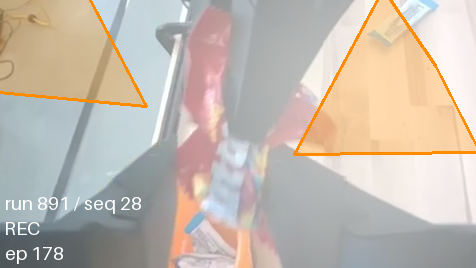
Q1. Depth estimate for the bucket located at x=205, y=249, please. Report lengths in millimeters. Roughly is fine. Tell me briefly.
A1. Around 417 millimetres.

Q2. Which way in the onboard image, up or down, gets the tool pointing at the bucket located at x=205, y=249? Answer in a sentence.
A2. Go down.

